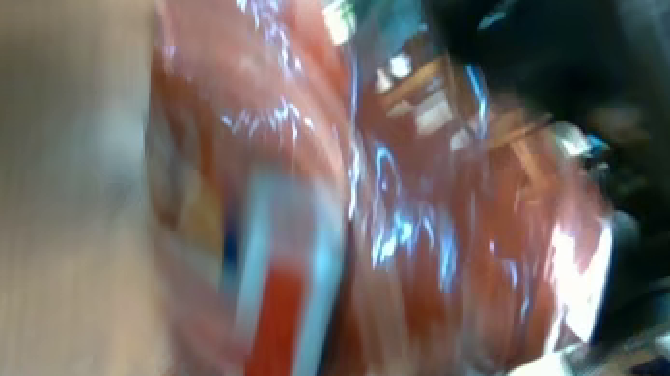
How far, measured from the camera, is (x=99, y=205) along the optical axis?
0.240 m

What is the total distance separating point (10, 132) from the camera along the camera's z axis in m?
0.222

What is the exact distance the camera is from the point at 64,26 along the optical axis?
28.4cm

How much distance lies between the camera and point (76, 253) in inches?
8.58

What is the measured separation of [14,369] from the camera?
0.175 meters

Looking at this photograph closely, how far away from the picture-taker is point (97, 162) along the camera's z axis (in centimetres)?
25.3

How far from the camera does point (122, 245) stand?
23.9 centimetres

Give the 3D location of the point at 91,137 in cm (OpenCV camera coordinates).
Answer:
(-10.3, -2.1, 25.7)

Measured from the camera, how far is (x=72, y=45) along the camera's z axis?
0.280m

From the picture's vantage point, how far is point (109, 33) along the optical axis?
31.0 cm
